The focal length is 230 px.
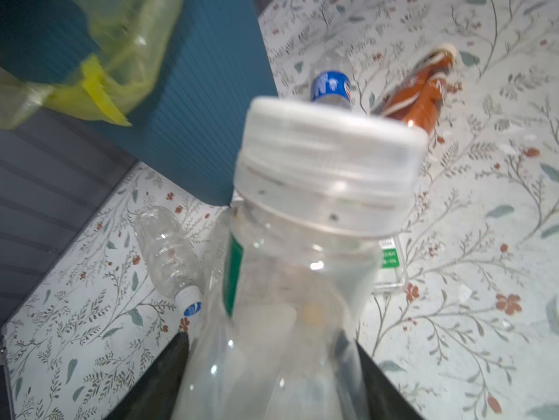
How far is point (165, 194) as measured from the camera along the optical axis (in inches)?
16.68

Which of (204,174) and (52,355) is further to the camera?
(52,355)

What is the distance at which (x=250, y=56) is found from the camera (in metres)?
0.230

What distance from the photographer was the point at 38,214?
42.4 cm

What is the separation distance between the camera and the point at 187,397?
74 mm

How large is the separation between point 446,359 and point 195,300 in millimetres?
259

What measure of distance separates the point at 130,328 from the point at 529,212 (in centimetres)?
49.8

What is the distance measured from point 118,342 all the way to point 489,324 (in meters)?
0.447

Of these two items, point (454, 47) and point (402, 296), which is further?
point (454, 47)

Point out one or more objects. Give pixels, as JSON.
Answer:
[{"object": "white cap", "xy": [321, 167]}]

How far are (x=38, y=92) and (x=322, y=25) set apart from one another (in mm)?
484

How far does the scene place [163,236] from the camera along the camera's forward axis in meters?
0.311

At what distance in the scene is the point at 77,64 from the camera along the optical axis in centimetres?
14.9

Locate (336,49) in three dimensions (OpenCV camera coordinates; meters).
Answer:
(0.101, -0.269, 0.432)

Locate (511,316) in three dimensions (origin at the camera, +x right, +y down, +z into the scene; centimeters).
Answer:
(20.1, 8.7, 22.1)

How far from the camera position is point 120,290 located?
365 millimetres

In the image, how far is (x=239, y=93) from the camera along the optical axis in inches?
9.19

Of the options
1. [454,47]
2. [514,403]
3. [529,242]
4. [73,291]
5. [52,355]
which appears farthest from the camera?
[73,291]
